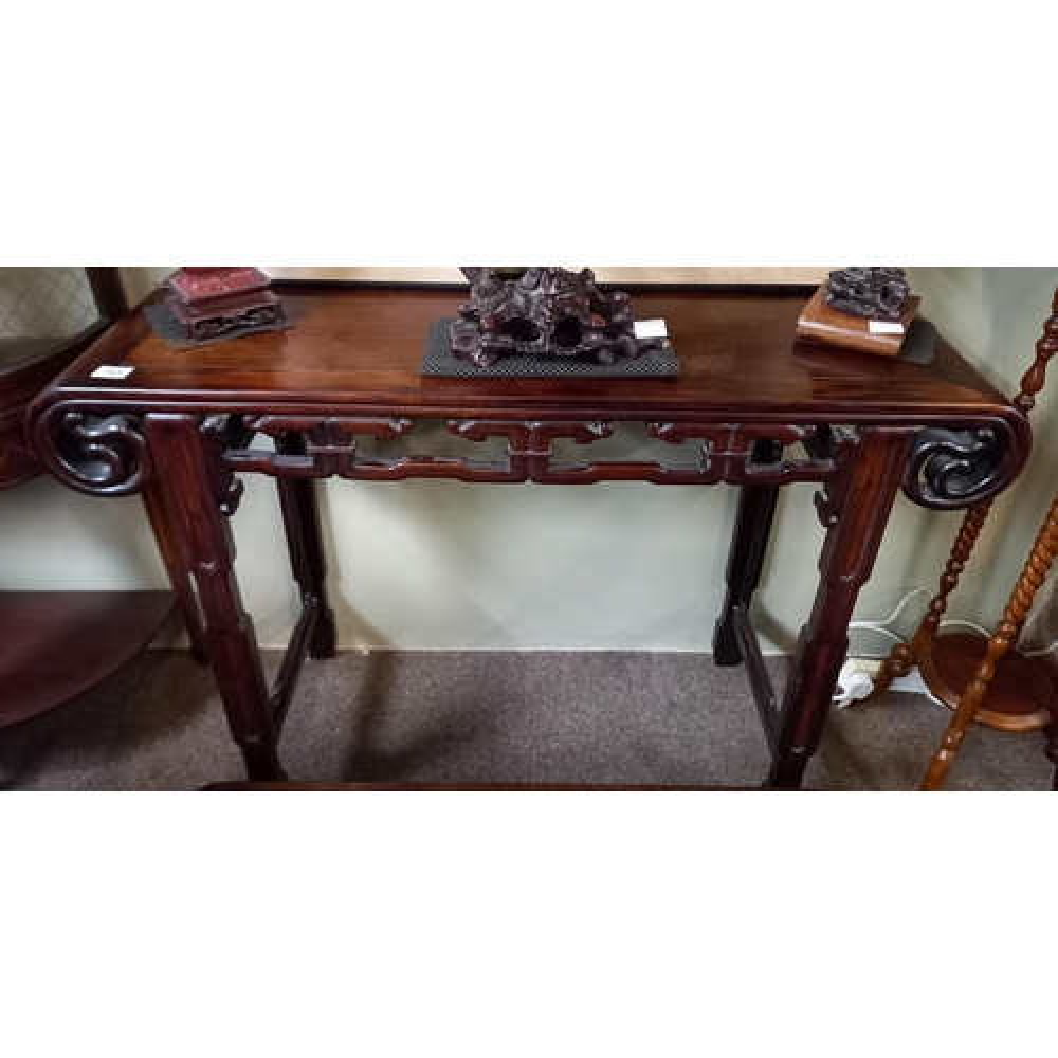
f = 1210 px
**Question:** Need depth of the table leg @ [216, 587] from the camera. Use feet.
**Answer:** 5.5

**Question:** how big is the carved scroll motif @ [959, 466] lengthwise
Use feet.
**Answer:** 0.5

